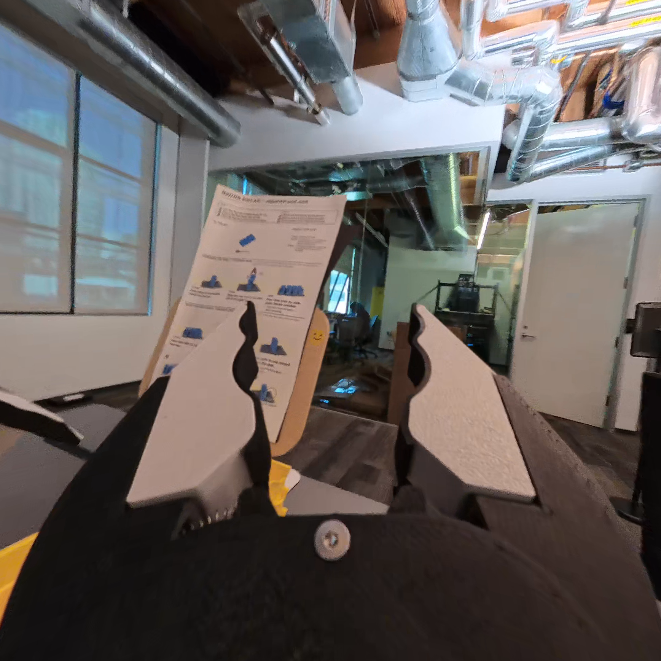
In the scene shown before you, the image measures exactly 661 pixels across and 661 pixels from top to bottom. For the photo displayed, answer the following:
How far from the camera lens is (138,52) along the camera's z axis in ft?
7.264

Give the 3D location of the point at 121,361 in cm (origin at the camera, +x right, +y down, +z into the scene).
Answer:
(-211.5, 30.6, 315.1)

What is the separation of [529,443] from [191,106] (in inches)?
141.19

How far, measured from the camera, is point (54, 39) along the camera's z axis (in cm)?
235.1

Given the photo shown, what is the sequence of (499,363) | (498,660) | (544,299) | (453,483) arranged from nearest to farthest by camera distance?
(498,660)
(453,483)
(544,299)
(499,363)

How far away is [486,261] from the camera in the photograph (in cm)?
409.0

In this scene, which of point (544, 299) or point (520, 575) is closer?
point (520, 575)

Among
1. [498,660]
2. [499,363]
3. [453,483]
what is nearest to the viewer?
[498,660]

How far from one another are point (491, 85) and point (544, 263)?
6.906 ft

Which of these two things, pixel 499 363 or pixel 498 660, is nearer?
pixel 498 660

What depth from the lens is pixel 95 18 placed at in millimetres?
1938

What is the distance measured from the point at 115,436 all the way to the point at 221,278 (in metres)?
0.545

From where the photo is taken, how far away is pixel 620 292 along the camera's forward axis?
123.82 inches

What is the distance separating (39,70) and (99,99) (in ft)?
1.388

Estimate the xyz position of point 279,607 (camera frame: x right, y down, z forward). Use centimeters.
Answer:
(-0.7, 3.9, 4.4)

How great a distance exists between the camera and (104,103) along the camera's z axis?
279.6 centimetres

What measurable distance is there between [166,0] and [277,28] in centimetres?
140.1

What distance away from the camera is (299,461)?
2056 millimetres

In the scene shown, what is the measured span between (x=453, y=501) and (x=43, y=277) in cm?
348.1

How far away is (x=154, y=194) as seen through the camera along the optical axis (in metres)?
3.312

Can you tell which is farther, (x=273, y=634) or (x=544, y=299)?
(x=544, y=299)

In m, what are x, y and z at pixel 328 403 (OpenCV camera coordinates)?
(-0.018, 0.768, 3.278)

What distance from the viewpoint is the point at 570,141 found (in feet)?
8.483
